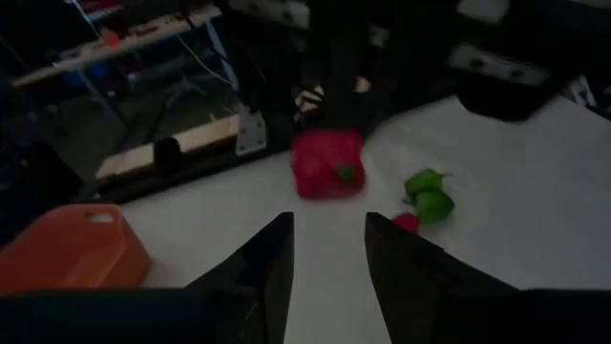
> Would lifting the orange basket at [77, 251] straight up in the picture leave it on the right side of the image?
No
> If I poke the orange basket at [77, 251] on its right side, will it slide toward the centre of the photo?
No
